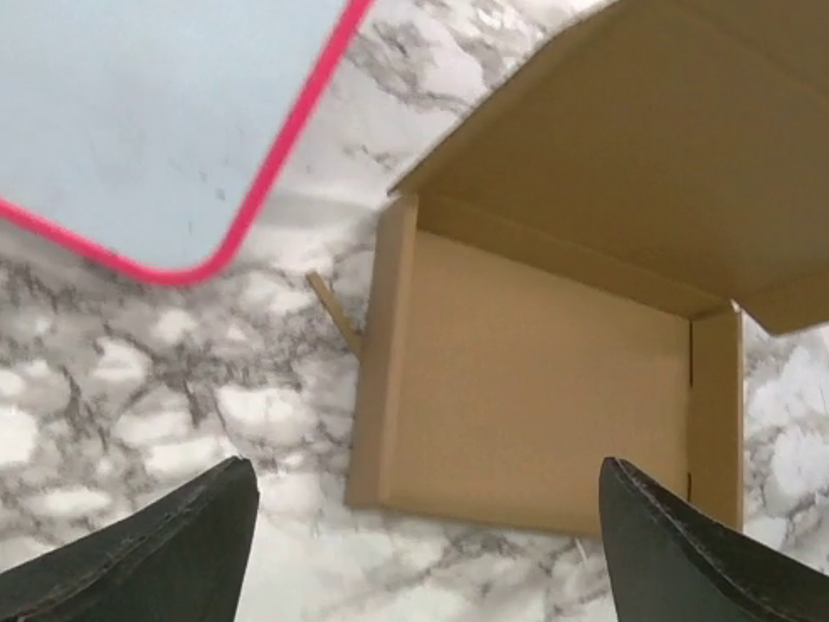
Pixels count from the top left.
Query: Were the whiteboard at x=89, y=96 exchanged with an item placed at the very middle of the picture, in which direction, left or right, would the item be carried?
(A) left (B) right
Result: A
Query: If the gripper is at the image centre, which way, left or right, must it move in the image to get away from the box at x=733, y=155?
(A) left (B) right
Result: A
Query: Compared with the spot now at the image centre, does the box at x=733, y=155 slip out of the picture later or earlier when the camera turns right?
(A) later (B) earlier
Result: A
